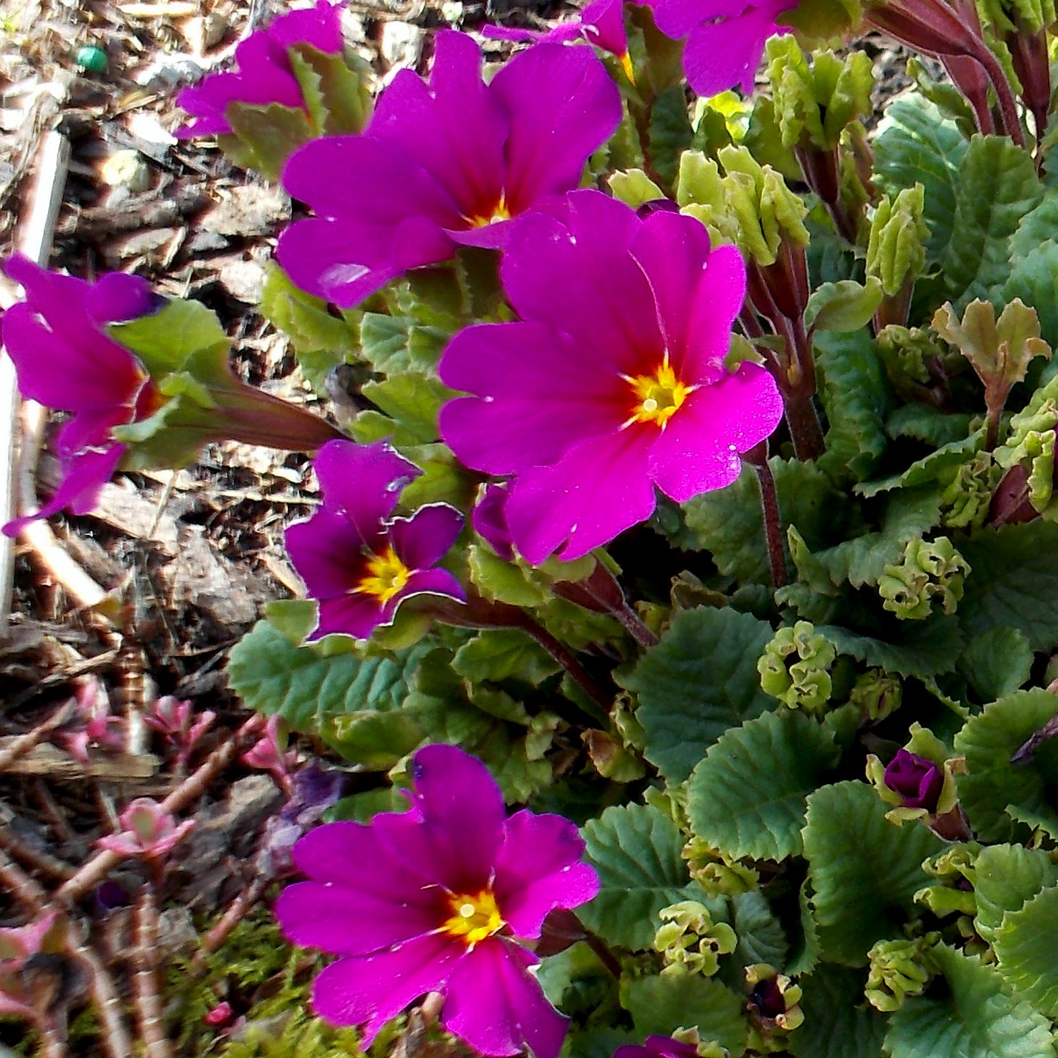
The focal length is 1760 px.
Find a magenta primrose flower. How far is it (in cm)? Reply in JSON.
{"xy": [607, 374], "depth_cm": 17.3}
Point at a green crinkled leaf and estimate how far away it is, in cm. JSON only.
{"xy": [327, 691], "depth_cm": 22.3}
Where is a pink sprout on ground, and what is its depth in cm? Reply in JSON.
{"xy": [145, 830], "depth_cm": 21.5}
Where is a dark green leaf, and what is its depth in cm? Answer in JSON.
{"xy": [698, 685], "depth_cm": 20.5}
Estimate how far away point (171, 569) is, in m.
0.261
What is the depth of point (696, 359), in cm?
16.5
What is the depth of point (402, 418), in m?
0.216
